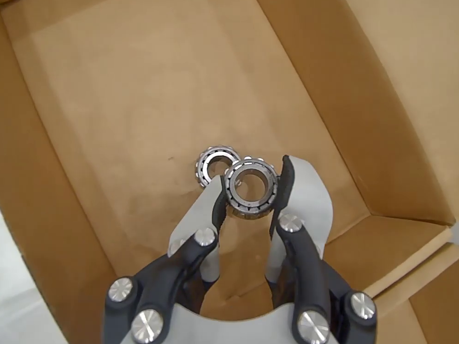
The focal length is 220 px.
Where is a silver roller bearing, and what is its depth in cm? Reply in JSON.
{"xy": [246, 209], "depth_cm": 12.6}
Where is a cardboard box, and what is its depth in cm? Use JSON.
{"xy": [94, 85], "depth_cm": 16.6}
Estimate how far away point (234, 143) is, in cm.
17.3
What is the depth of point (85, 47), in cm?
16.7
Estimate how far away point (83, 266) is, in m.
0.132
